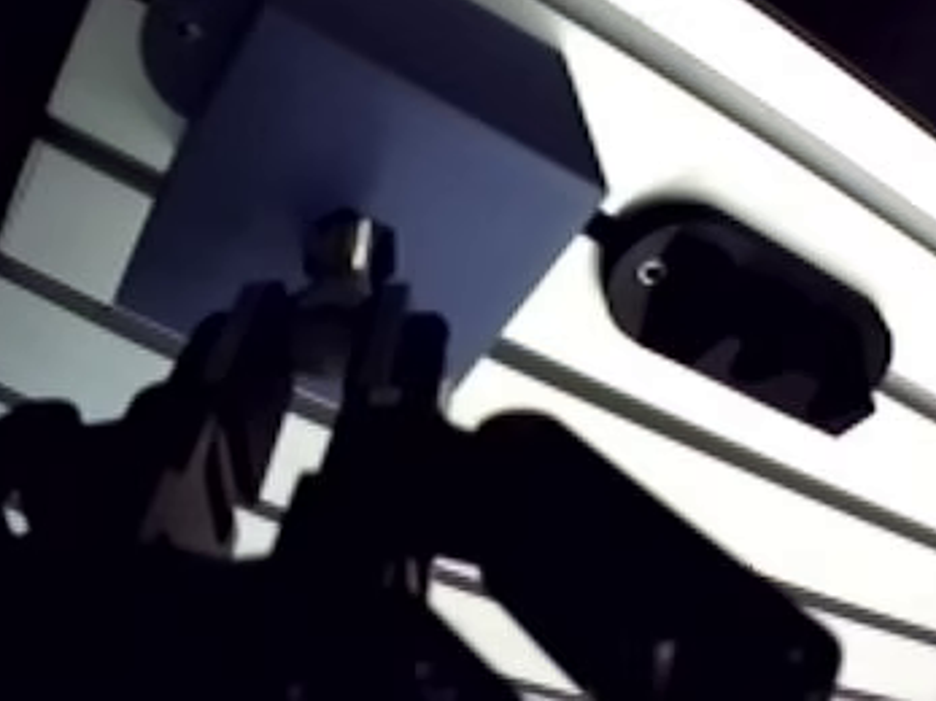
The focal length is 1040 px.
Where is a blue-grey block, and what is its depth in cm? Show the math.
Position in the image: (395, 109)
Edge pixels: (209, 105), (538, 280)
Apparent size = √((538 - 209)² + (280 - 105)²) = 373 px
Actual size ≈ 7.3 cm
Depth = focal length × actual size / apparent size = 1040 × 7.3 / 373 = 20.4 cm
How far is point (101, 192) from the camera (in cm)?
27.0
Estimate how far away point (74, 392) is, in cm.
30.4
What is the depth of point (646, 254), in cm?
28.2
